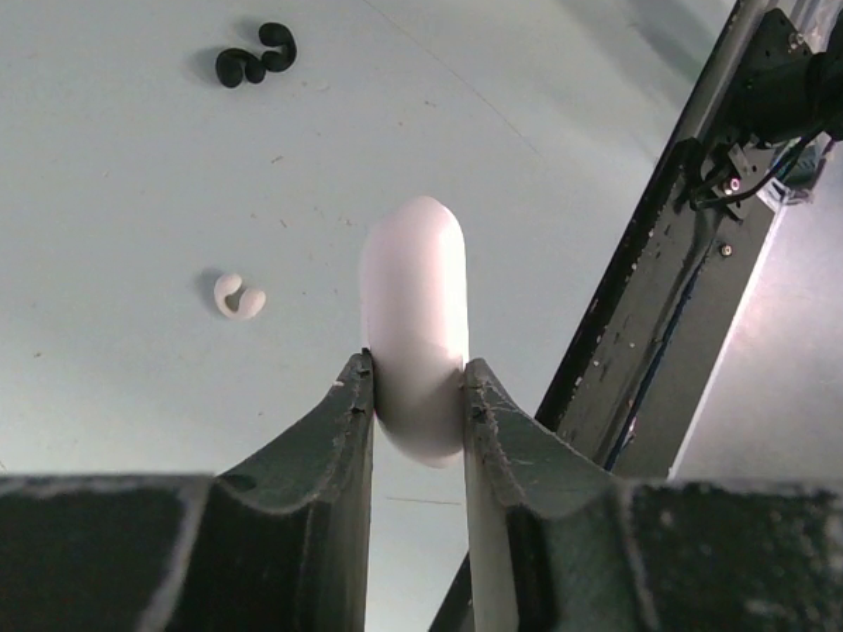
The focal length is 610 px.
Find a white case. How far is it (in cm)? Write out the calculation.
Pixel: (414, 280)
Edge pixels: (410, 201), (418, 461)
Size in the image = √((418 - 410)² + (461 - 201)²) = 260 px
Physical size ≈ 6.0 cm
Depth = focal length × physical size / size in the image = 610 × 6.0 / 260 = 14.1 cm
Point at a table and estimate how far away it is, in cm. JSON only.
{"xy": [41, 169], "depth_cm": 30.1}
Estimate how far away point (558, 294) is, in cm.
44.5
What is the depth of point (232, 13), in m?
0.344
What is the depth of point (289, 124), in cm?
35.8
